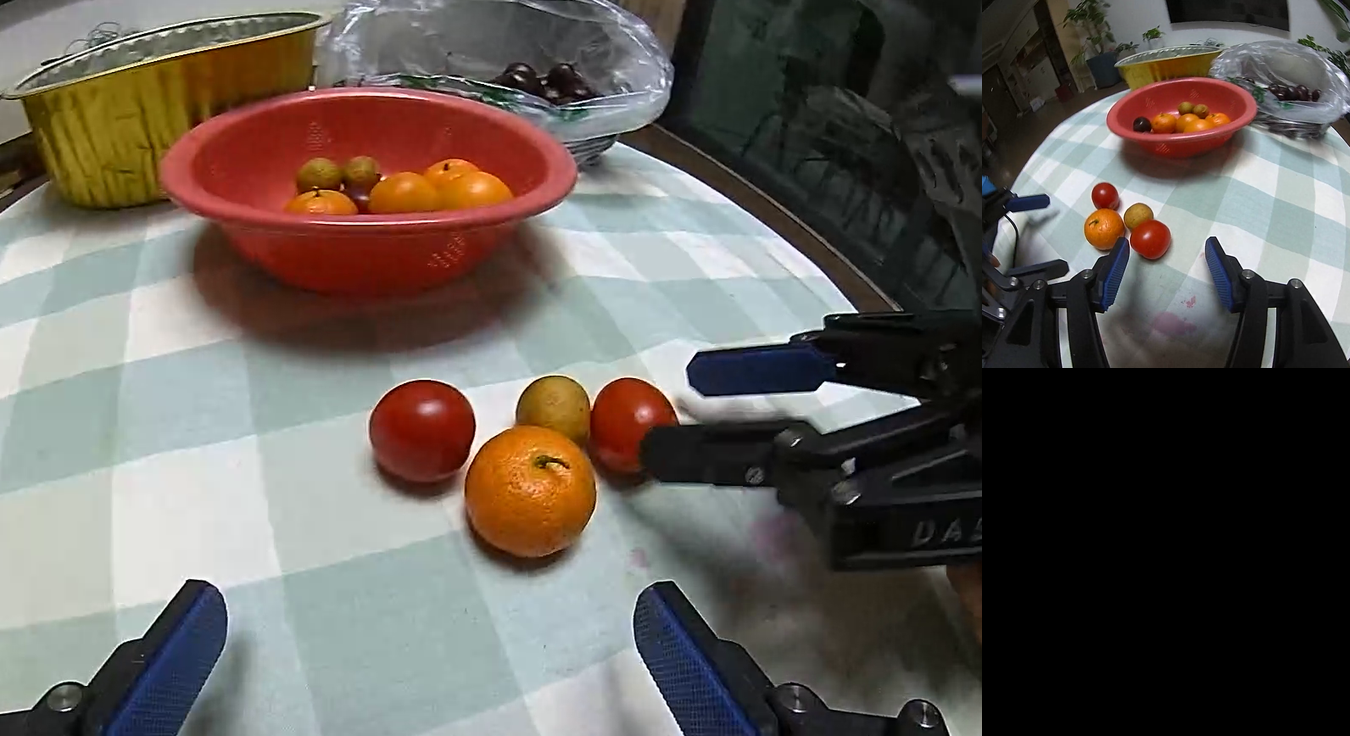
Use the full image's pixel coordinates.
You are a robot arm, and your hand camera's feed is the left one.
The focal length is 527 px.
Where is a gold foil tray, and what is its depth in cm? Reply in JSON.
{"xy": [174, 93], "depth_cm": 21.9}
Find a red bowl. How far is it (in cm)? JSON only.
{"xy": [361, 263], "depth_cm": 19.1}
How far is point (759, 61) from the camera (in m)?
1.751
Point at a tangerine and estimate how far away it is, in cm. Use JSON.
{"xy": [529, 490], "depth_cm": 13.8}
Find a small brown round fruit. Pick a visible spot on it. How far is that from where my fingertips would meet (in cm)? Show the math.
Where the fingertips would meet: pixel (426, 580), depth ~ 13.1 cm
Small brown round fruit: pixel (554, 409), depth ~ 16.8 cm
Forward = object depth - fingertip depth = 16.8 - 13.1 = 3.7 cm
Right of the fingertips ~ 4.1 cm
Down from the fingertips ~ -4.6 cm
Straight-line distance = sqrt(forward**2 + right**2 + down**2) = sqrt(3.7**2 + 4.1**2 + (-4.6)**2) = 7.2 cm
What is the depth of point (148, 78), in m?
0.203
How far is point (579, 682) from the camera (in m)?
0.132
